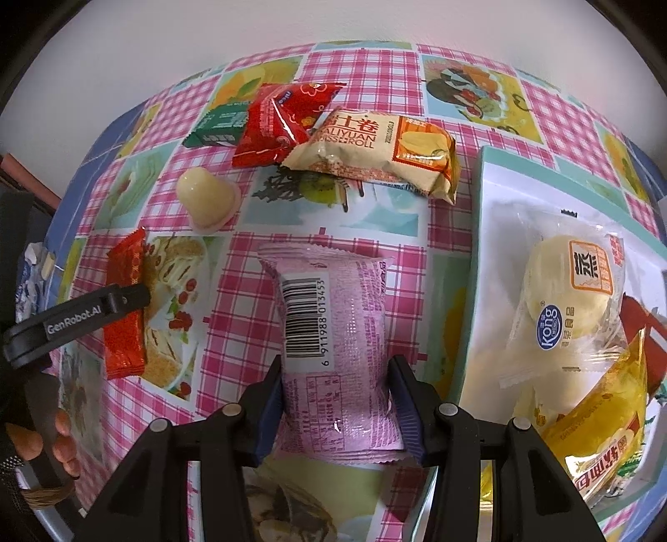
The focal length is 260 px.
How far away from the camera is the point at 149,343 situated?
15.0 centimetres

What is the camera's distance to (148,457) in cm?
4.8

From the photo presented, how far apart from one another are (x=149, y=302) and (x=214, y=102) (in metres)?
0.24

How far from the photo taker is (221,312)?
0.15 meters

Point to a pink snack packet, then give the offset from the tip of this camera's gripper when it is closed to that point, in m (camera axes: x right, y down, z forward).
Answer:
(333, 350), offset (-0.002, -0.015, -0.034)

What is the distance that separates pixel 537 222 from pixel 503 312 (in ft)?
0.24

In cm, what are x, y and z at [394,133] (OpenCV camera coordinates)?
(3.2, -9.0, 12.2)

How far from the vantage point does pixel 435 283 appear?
0.13 meters

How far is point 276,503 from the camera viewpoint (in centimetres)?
11.2

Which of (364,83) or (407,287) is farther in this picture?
(364,83)

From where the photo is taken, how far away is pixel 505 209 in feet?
0.44

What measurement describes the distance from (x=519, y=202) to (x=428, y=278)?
0.295 ft

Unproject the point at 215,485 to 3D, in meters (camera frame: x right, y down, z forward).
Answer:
(-0.030, 0.048, 0.045)

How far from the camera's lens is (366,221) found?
14.9 cm

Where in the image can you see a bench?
(407,75)

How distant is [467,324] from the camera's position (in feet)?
0.34

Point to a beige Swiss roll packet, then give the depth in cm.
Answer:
(374, 154), 11.9 cm

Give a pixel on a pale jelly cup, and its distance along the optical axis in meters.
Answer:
(207, 199), 0.145 meters

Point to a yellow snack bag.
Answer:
(600, 433)

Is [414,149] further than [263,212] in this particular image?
No

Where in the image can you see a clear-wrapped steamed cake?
[571,292]

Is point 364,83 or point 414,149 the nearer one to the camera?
point 414,149

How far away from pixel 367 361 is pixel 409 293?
5.4 centimetres
